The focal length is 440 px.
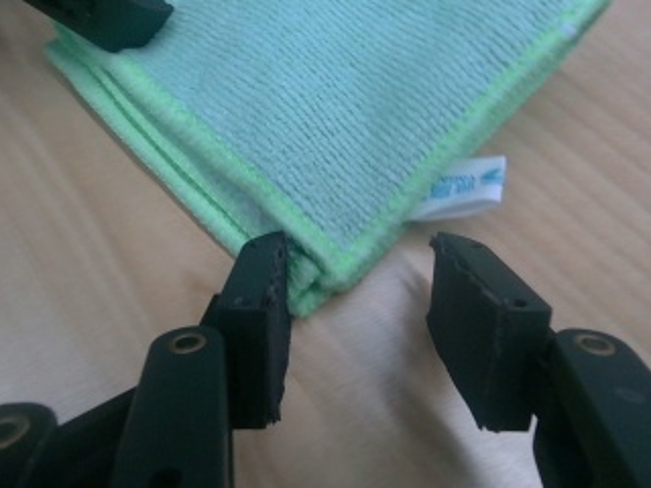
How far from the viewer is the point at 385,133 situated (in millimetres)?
116

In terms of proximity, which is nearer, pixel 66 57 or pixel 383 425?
pixel 383 425

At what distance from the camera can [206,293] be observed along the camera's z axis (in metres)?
0.112

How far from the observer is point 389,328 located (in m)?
0.110

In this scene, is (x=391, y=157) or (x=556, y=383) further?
(x=391, y=157)

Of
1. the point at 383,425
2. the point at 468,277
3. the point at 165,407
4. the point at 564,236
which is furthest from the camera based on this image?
the point at 564,236

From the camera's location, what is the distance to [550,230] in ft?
0.400

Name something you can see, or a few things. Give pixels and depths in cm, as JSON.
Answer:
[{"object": "small white label", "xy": [466, 188], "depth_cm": 11.4}, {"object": "cloth", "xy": [340, 112], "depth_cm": 12.0}]

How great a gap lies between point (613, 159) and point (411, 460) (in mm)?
105

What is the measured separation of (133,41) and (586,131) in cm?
14.1

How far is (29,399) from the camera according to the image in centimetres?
10.1

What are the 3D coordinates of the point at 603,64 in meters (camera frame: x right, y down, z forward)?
(0.093, -0.060, 0.148)

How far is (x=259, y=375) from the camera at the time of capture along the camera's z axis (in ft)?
0.233

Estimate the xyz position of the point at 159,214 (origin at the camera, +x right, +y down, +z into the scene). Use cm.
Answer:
(-4.6, -0.8, 12.2)

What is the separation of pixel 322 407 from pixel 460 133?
0.245 ft

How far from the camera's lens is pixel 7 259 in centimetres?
11.5

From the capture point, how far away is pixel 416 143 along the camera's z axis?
0.113 m

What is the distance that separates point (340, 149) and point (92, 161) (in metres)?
0.073
